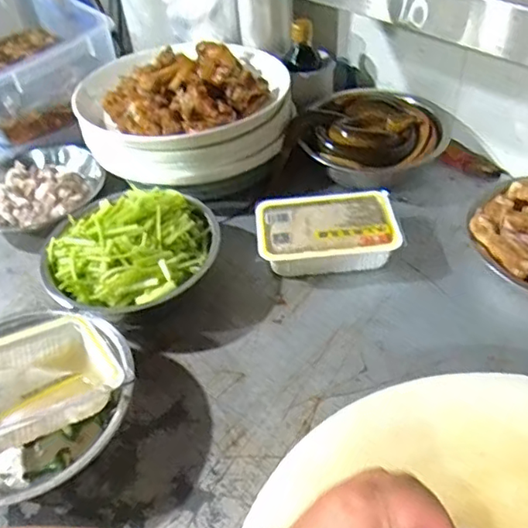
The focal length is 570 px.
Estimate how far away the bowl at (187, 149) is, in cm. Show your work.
Edge pixels: (77, 122), (294, 107)
Physical size: about 30.5 cm
Size in pixels = sqrt((294 - 77)^2 + (122 - 107)^2) = 218 px
Depth = focal length * physical size / size in pixels = 570 * 30.5 / 218 = 79.7 cm
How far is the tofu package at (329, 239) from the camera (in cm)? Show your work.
Edge pixels: (256, 241), (401, 229)
Physical size: about 17.3 cm
Size in pixels = sqrt((401 - 256)^2 + (241 - 229)^2) = 145 px
Depth = focal length * physical size / size in pixels = 570 * 17.3 / 145 = 68.0 cm
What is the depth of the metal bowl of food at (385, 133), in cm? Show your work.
Edge pixels: (299, 141), (450, 141)
Physical size: about 21.1 cm
Size in pixels = 450 - 299 = 151 px
Depth = focal length * physical size / size in pixels = 570 * 21.1 / 151 = 79.6 cm
